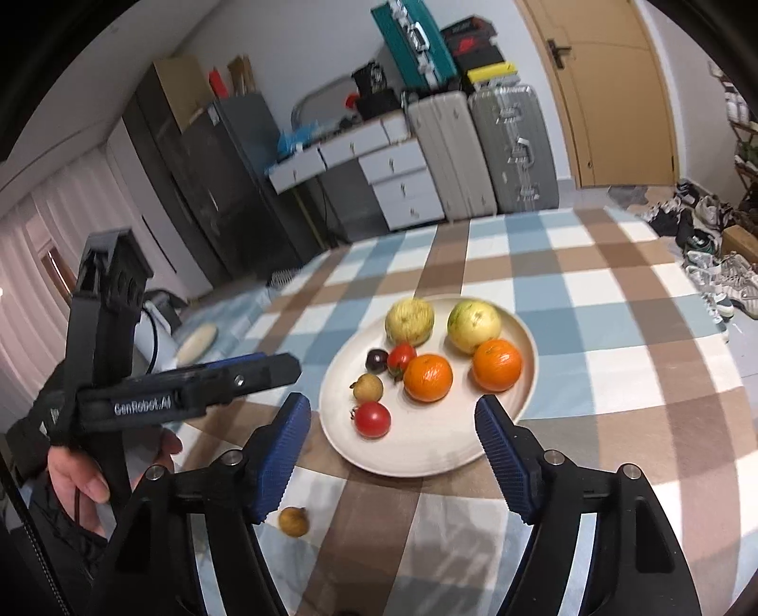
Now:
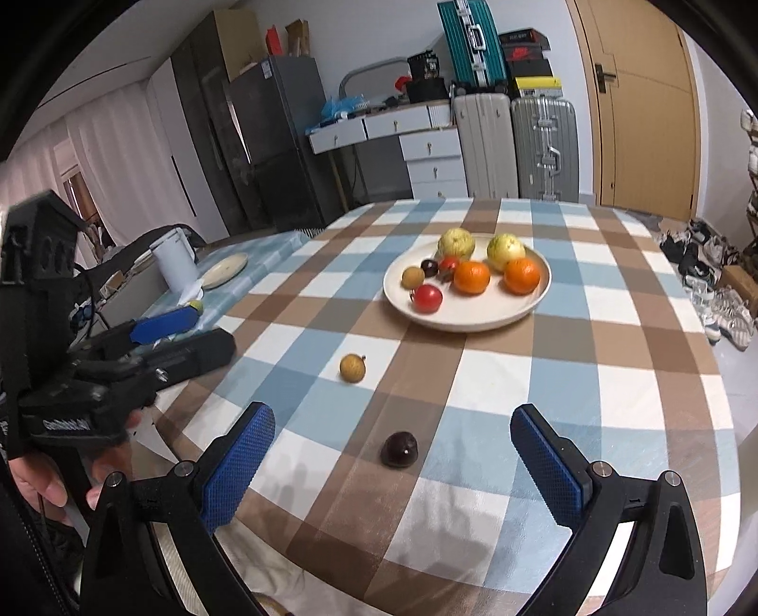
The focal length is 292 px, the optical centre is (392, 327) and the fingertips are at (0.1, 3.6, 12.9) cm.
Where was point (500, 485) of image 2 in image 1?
out of view
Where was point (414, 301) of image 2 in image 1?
[354, 425]
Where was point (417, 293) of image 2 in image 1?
[357, 414]
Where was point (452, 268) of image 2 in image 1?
[403, 365]
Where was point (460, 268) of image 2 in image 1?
[410, 372]
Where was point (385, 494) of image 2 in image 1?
out of view
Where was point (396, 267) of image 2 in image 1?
[337, 367]
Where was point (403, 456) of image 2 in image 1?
out of view
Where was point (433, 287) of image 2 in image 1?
[377, 404]
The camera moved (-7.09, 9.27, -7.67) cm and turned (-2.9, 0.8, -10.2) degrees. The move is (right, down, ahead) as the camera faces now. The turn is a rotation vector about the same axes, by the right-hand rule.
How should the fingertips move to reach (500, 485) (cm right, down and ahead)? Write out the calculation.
Match in image 1: out of view, so can't triangulate
Depth ≈ 16.7 cm
Right of the camera ≈ 7.3 cm
Down from the camera ≈ 10.8 cm
Offset = (right, down, depth) − fingertips = (7.3, 10.8, 16.7) − (0.1, 3.6, 12.9) = (7.2, 7.2, 3.8) cm
If I closed now, would that point be between the fingertips? no
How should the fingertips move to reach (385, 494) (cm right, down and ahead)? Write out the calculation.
Match in image 1: out of view, so can't triangulate
Depth ≈ 18.0 cm
Right of the camera ≈ -0.5 cm
Down from the camera ≈ 11.7 cm
Offset = (right, down, depth) − fingertips = (-0.5, 11.7, 18.0) − (0.1, 3.6, 12.9) = (-0.6, 8.1, 5.1) cm
If I closed now, would that point be between the fingertips? no
